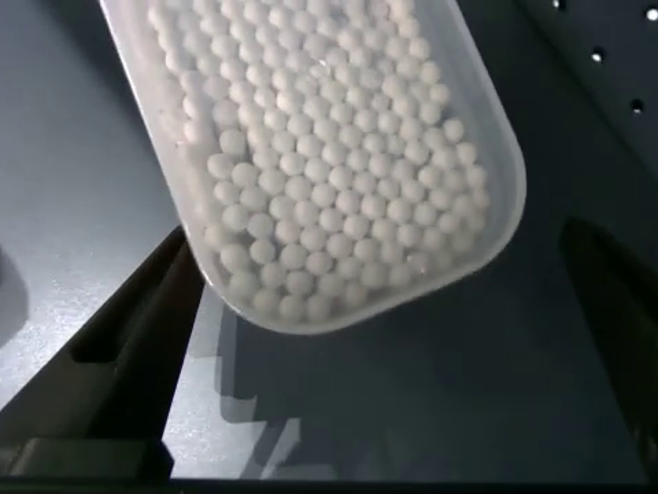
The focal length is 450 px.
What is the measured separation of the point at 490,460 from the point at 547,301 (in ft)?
0.192

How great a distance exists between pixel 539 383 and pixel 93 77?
0.637ft

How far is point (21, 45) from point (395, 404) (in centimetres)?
18.4

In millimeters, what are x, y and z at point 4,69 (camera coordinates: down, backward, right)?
(-64, -168, -117)

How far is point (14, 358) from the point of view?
0.148 m

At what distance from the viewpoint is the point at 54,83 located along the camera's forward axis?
168 mm

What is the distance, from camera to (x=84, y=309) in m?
0.153

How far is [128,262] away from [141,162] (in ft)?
0.118

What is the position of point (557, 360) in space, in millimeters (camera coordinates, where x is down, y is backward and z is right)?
(40, -155, 81)

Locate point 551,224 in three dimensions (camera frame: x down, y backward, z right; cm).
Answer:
(-0.8, -16.4, 8.4)

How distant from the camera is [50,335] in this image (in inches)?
5.94

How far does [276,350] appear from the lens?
0.141 m

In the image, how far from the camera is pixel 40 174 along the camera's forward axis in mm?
162

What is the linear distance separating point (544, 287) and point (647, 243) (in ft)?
0.158

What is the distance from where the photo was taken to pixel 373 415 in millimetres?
142

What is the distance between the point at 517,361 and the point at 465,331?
0.021m

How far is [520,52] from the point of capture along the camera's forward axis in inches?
6.79

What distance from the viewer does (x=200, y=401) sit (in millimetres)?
143
